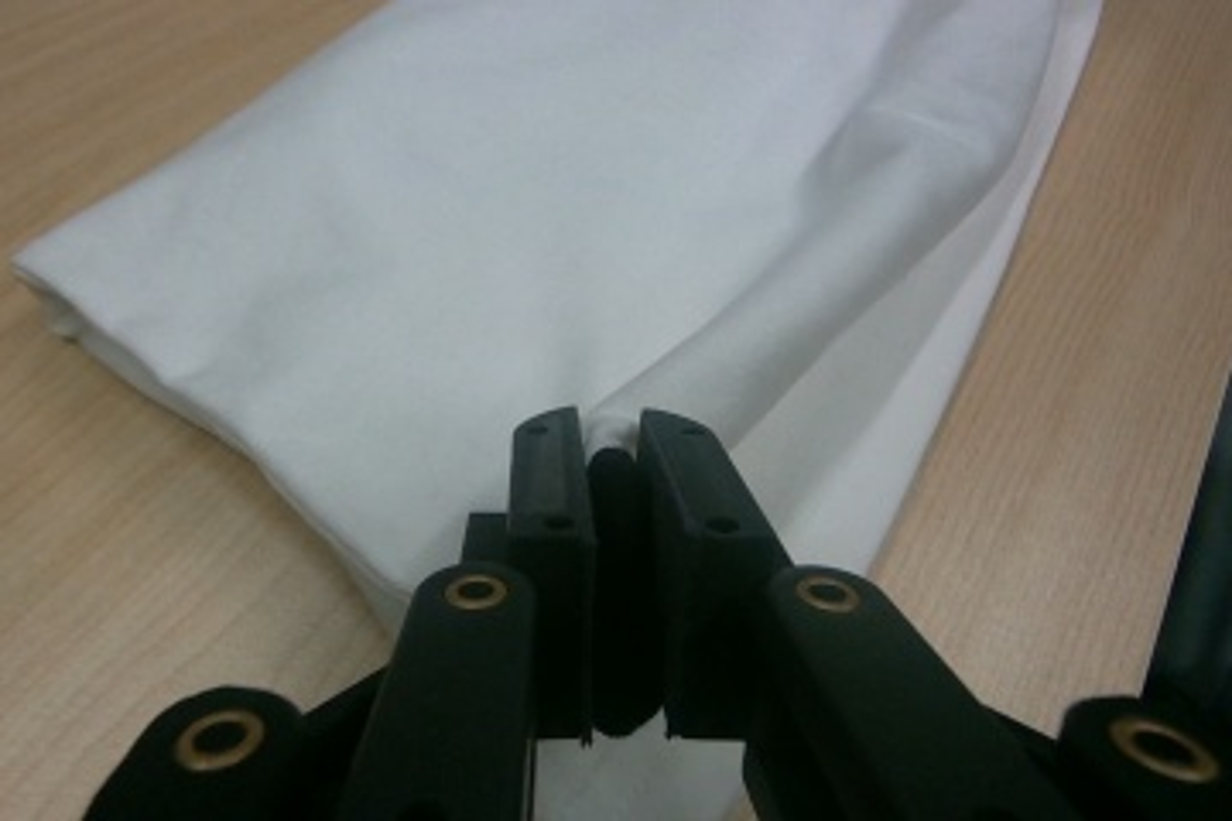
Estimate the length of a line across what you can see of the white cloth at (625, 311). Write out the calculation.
Real span ~ 21.6 cm
Edge pixels: (53, 311), (983, 311)
Span in pixels = 983 - 53 = 930 px
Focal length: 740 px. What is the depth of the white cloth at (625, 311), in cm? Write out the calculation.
Distance = focal length * real span / span in pixels = 740 * 21.6 / 930 = 17.2 cm
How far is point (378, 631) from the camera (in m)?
0.126
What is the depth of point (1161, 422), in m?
0.157
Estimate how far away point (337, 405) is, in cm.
15.6
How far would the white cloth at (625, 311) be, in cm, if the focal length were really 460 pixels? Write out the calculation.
Distance = focal length * real span / span in pixels = 460 * 21.6 / 930 = 10.7 cm
